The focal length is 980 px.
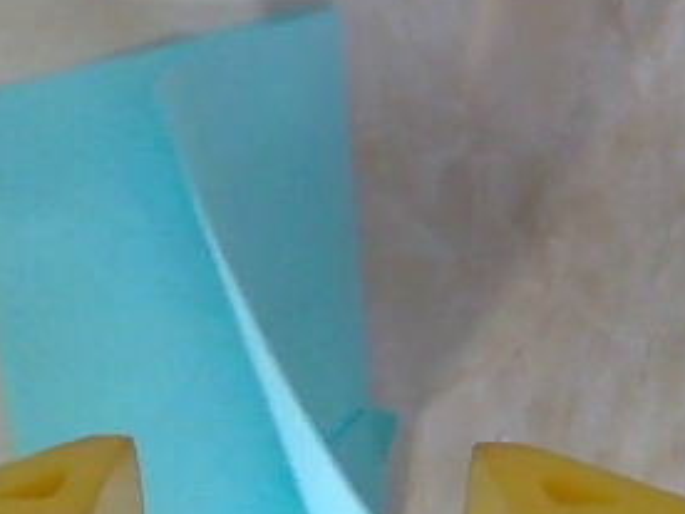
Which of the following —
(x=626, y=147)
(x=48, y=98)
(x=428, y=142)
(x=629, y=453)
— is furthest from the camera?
(x=629, y=453)

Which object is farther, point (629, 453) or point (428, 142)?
point (629, 453)

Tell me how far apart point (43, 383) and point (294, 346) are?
0.07m

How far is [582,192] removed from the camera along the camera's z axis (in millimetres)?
338

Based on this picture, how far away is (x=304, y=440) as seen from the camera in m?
0.22

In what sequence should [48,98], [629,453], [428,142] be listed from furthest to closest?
[629,453]
[428,142]
[48,98]

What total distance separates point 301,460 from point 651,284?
221mm

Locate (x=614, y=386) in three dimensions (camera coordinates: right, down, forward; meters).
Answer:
(0.103, 0.048, 0.386)

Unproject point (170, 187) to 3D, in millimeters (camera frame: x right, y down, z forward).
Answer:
(-34, -14, 188)

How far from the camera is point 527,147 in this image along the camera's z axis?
0.30 m

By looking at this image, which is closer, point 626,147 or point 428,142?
point 428,142

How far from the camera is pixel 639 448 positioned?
1.362 feet

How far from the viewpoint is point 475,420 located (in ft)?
0.99

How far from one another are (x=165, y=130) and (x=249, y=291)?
0.144ft

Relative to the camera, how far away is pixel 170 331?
195mm

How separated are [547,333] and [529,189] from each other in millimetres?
53

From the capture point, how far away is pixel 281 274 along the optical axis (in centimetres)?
22.0

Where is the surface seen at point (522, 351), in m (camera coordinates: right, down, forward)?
(0.057, 0.029, 0.320)

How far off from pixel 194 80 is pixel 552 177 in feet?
0.53

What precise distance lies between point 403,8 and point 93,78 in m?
0.10

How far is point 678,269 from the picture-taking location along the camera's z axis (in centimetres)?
42.7

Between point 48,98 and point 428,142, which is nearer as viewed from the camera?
point 48,98

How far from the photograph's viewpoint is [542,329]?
1.080 feet
